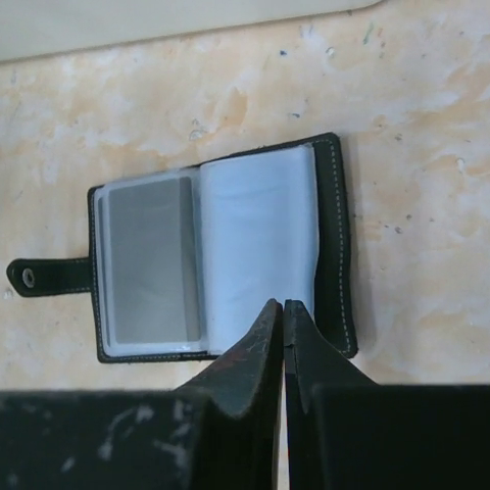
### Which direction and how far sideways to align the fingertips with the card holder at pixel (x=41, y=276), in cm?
Left 13.3 centimeters

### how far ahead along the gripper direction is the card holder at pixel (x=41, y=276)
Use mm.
59 millimeters

